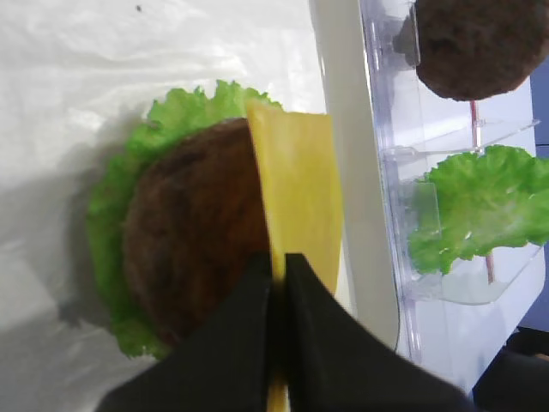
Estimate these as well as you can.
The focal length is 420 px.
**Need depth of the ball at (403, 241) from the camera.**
no ball visible

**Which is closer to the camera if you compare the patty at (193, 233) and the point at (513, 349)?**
the patty at (193, 233)

